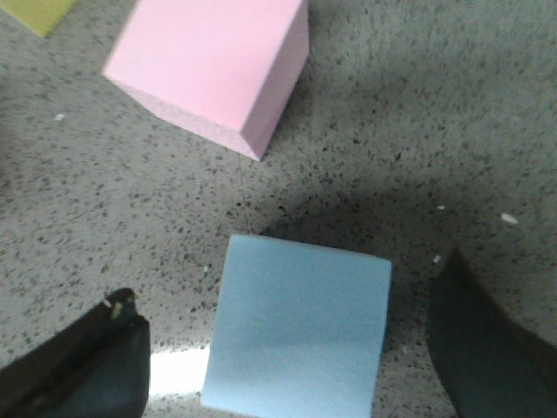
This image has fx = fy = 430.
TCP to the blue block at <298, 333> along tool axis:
25 mm
